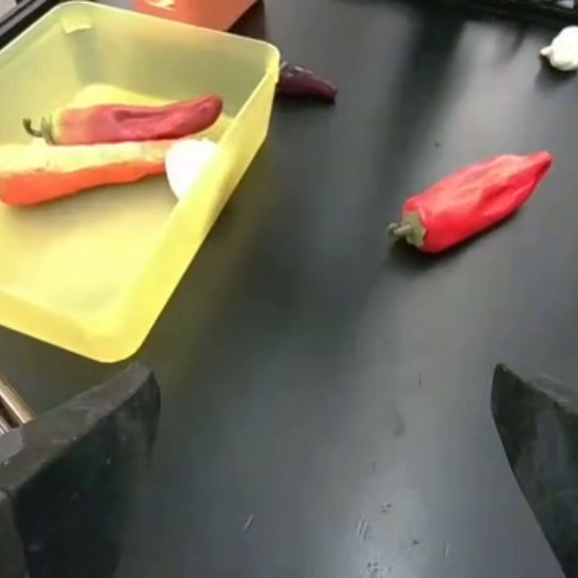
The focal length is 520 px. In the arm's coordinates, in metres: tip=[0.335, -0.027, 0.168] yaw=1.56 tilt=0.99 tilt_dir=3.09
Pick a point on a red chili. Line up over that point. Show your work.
Red chili: pixel (126, 119)
Where the gripper would land: (282, 549)
Offset right in the image ≈ -0.117 m
Offset up in the image ≈ 0.280 m
Image right, in the arm's axes = (cos(yaw), sin(yaw)) = (cos(1.56), sin(1.56)) = (0.011, 1.000)
Image up, in the arm's axes = (-sin(yaw), cos(yaw)) = (-1.000, 0.011)
Move = offset right × image right + offset up × image up = -0.117 × (0.011, 1.000) + 0.280 × (-1.000, 0.011) = (-0.281, -0.114) m
Goal = tip + move = (0.335, -0.027) + (-0.281, -0.114) = (0.054, -0.141) m
Distance to move = √((-0.281)² + (-0.114)²) = 0.303 m
Lined up before moving (within 0.02 m)? 0.303 ≥ 0.02, so no
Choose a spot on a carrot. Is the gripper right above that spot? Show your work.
Carrot: pixel (77, 167)
Where the gripper would land: (282, 549)
Offset right in the image ≈ -0.143 m
Offset up in the image ≈ 0.233 m
Image right, in the arm's axes = (cos(yaw), sin(yaw)) = (cos(1.56), sin(1.56)) = (0.011, 1.000)
Image up, in the arm's axes = (-sin(yaw), cos(yaw)) = (-1.000, 0.011)
Move = offset right × image right + offset up × image up = -0.143 × (0.011, 1.000) + 0.233 × (-1.000, 0.011) = (-0.235, -0.140) m
Goal = tip + move = (0.335, -0.027) + (-0.235, -0.140) = (0.100, -0.167) m
Distance to move = √((-0.235)² + (-0.140)²) = 0.274 m
Lined up (within 0.02 m)? 0.274 ≥ 0.02, so no
